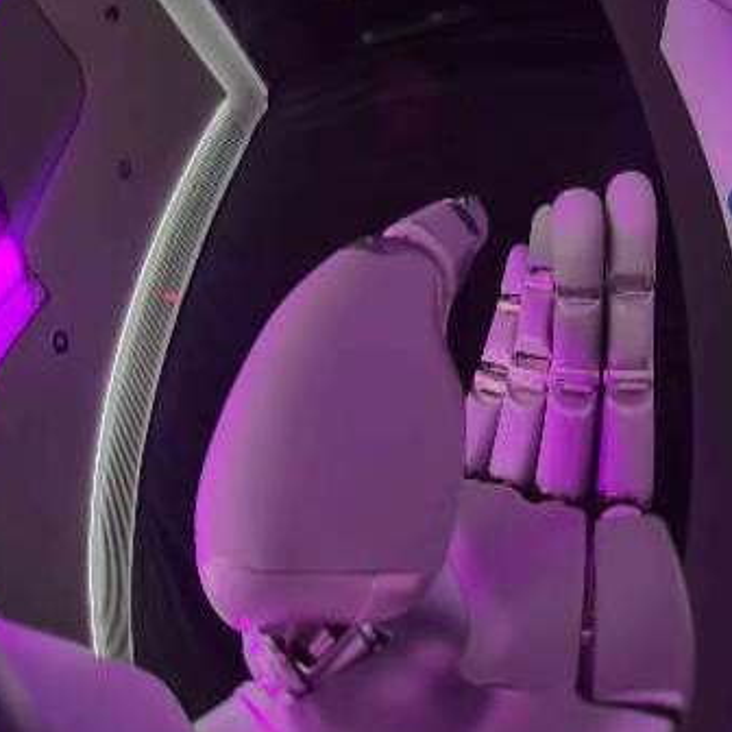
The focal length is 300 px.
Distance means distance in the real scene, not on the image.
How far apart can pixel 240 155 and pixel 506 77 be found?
1.25 m

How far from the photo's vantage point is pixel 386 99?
0.88 m

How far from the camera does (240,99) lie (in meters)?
1.18

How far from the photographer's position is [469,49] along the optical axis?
29.57 inches

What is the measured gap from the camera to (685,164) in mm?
157

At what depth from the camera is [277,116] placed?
4.006ft

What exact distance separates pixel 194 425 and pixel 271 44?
1.48m

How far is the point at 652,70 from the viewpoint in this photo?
0.17 metres

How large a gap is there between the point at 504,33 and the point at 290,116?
972 millimetres

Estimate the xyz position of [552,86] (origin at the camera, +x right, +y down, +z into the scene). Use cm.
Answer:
(52.2, -64.9, 57.0)

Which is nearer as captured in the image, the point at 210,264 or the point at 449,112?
the point at 449,112

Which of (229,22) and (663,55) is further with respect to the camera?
(229,22)

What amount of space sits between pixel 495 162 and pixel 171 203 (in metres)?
1.33

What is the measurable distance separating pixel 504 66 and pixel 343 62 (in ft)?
2.63

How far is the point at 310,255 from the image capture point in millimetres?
866

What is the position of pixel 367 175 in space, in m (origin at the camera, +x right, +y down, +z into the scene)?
(-0.010, -0.466, 0.829)

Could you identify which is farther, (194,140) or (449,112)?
(194,140)

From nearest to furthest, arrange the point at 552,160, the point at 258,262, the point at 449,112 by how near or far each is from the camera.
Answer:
1. the point at 552,160
2. the point at 449,112
3. the point at 258,262

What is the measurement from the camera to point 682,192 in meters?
0.17

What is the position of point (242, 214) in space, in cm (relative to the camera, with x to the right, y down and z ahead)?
(-53.4, -47.9, 112.6)

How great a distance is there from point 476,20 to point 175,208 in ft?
4.74

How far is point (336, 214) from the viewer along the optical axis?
0.85 metres

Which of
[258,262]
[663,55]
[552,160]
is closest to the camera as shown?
[663,55]
